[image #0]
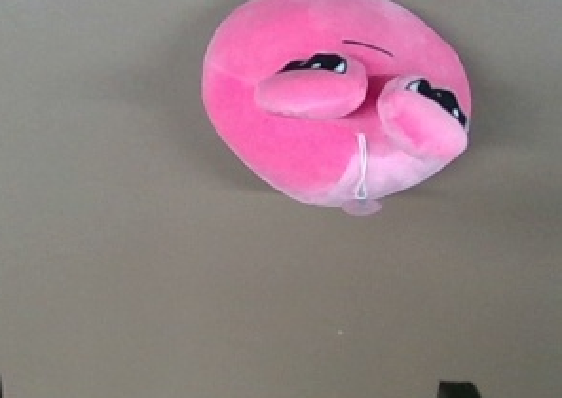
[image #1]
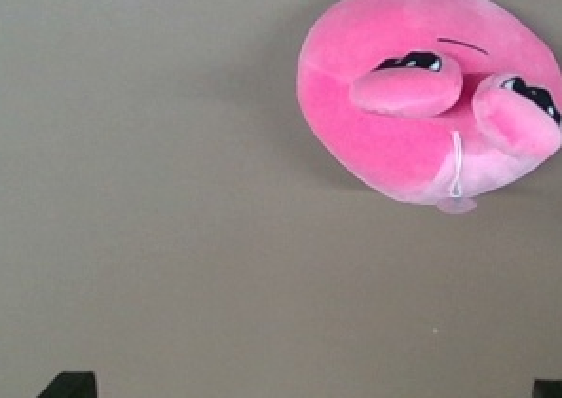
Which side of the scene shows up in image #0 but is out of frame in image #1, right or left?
Right

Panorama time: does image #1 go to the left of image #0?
Yes

